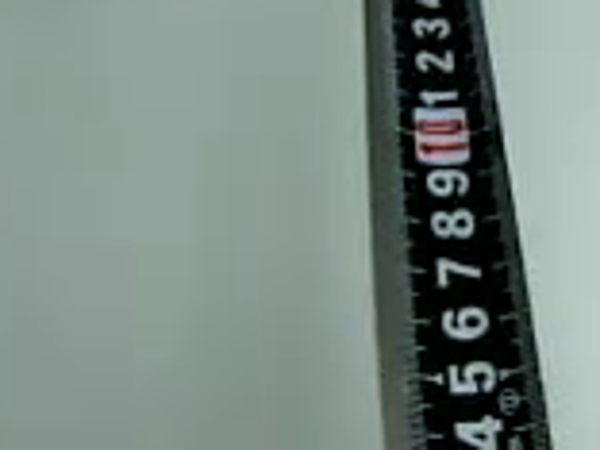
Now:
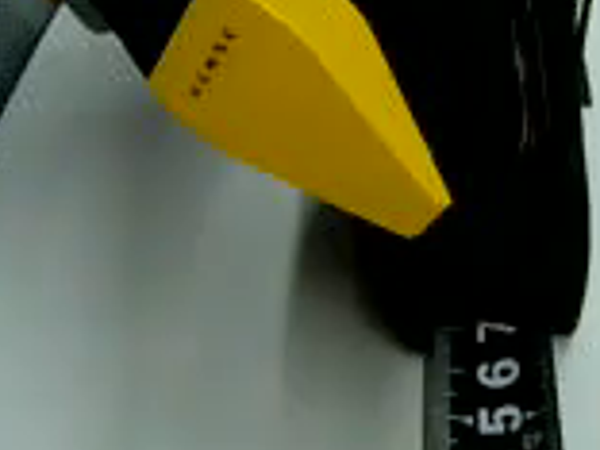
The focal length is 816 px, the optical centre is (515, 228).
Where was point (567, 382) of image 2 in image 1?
out of view
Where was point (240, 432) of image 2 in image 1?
out of view
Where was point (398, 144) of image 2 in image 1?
out of view
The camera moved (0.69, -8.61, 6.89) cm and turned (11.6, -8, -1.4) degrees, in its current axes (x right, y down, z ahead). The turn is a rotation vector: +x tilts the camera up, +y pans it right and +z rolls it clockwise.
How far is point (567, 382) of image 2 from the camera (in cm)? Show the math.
Match in image 1: out of view, so can't triangulate
Estimated depth ≈ 16.2 cm
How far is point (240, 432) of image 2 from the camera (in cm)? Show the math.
Match in image 1: out of view, so can't triangulate
Estimated depth ≈ 16.1 cm
